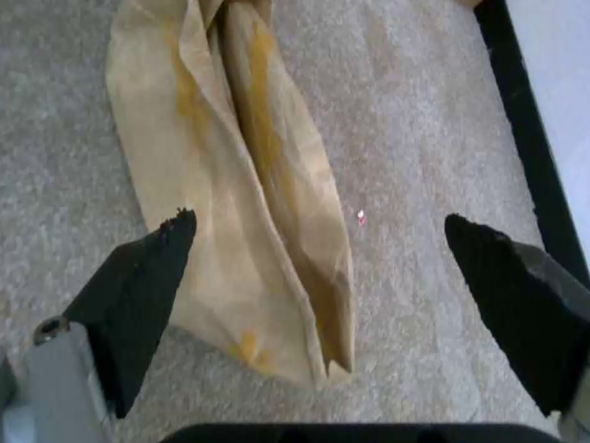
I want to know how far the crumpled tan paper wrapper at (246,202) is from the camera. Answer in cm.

16.0 centimeters

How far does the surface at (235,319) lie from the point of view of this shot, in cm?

15.9 centimeters

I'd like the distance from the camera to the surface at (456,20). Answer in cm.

54.3 centimeters

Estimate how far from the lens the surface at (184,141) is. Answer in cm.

16.7 centimeters

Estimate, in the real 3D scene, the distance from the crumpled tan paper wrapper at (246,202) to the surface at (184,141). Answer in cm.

4.3 centimeters

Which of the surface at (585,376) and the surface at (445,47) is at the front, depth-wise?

the surface at (585,376)

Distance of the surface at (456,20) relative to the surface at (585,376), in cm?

59.6 centimeters

